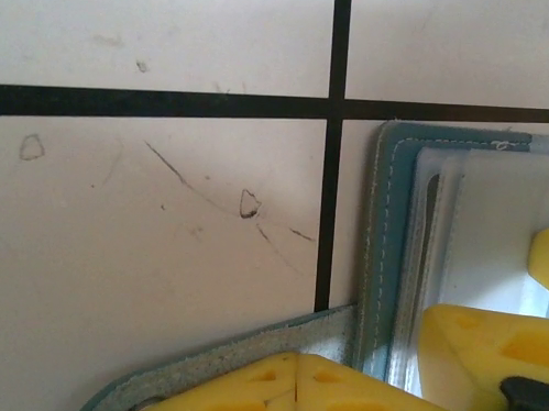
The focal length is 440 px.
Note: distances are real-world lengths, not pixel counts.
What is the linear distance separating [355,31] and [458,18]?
3.0 cm

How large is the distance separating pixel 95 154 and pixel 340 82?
0.151 ft

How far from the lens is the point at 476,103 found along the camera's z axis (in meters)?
0.10

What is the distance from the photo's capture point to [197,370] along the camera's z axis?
0.260 feet

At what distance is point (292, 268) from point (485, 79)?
0.07 m

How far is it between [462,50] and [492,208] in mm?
40

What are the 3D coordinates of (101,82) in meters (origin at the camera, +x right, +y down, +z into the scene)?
(-0.024, -0.017, 0.062)

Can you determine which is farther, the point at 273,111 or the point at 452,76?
the point at 452,76

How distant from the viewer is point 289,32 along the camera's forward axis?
7.5 cm

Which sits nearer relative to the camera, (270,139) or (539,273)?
(270,139)

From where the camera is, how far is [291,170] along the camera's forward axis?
3.23 inches

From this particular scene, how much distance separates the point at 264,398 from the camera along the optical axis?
70mm

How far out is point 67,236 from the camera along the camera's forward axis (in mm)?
65

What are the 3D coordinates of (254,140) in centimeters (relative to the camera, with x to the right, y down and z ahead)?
(-0.3, -1.1, 7.7)

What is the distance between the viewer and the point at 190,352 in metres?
0.08

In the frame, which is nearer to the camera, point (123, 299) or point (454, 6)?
point (123, 299)

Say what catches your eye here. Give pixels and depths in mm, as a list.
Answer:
- flat teal-blue card holder [390,225]: 93 mm

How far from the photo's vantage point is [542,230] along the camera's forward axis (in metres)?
0.12
